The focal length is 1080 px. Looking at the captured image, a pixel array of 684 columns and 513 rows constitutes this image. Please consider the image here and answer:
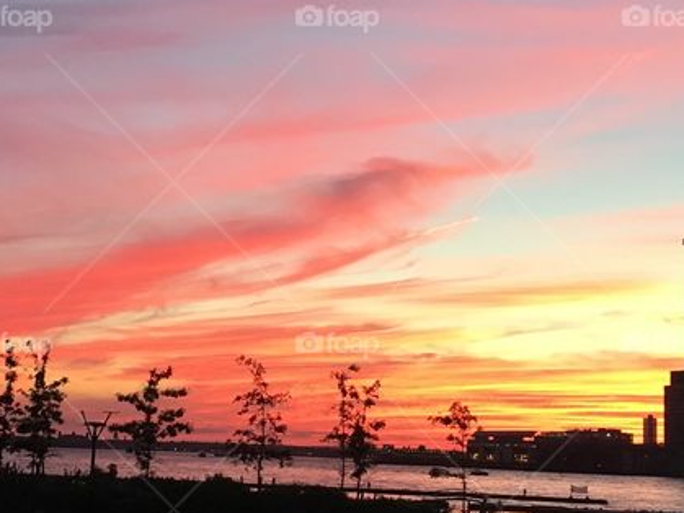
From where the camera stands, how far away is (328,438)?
7759cm

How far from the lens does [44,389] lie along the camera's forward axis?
6146 cm

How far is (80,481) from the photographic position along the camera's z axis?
4738 centimetres

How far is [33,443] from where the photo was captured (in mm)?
60854

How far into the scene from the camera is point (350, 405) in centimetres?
7359

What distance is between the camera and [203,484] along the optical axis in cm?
4238

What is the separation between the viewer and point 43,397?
61215mm
